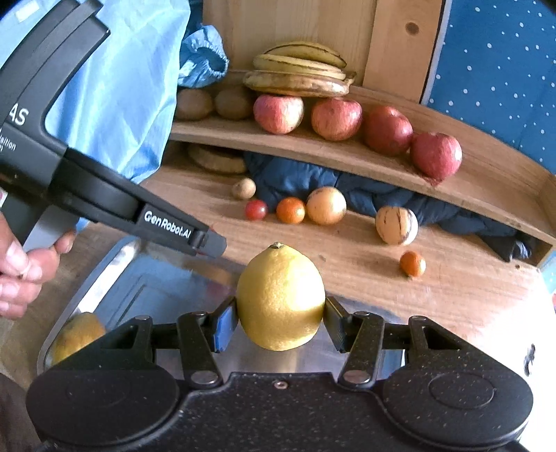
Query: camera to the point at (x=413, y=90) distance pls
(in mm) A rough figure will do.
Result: 294 millimeters
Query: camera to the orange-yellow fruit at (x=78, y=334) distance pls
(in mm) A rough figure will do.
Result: 137 millimeters
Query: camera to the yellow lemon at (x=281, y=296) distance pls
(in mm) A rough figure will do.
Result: 118 millimeters
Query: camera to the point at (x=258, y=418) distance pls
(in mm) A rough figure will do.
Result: 43 millimeters
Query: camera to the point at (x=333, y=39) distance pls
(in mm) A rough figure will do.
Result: 283 millimeters
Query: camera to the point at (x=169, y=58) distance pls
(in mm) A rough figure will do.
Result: 262 millimeters
